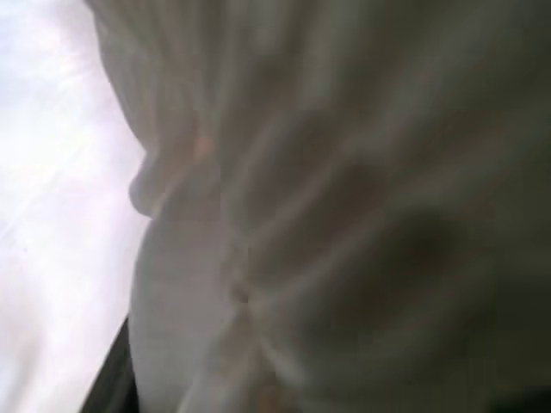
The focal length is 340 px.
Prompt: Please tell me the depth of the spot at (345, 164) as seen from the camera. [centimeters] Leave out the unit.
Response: 8.5

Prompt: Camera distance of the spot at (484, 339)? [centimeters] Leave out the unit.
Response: 7.1

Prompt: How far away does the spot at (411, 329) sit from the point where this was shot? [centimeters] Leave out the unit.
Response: 7.5

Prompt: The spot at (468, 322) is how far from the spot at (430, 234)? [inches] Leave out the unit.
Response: 0.8

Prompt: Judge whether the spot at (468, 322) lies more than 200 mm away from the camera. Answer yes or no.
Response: No.

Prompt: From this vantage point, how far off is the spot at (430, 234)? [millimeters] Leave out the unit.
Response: 77

